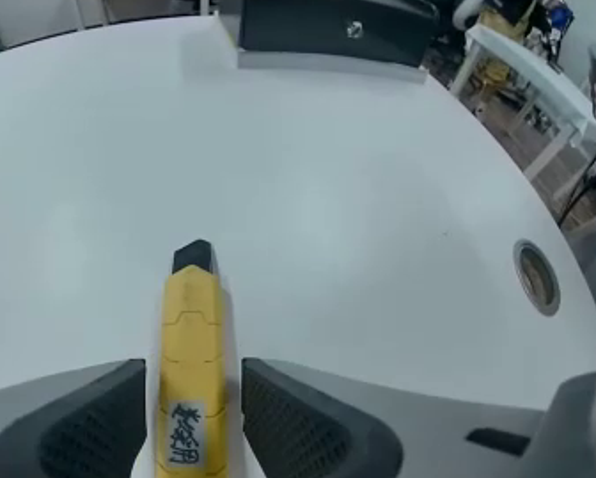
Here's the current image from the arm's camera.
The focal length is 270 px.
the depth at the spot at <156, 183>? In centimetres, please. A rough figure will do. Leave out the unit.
15
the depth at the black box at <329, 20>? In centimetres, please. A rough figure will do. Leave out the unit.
25
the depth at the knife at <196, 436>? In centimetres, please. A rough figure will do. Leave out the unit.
9
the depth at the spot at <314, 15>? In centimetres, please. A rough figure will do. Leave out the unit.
24
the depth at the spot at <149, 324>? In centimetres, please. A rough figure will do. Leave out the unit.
11
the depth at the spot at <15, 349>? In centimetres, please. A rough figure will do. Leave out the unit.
8
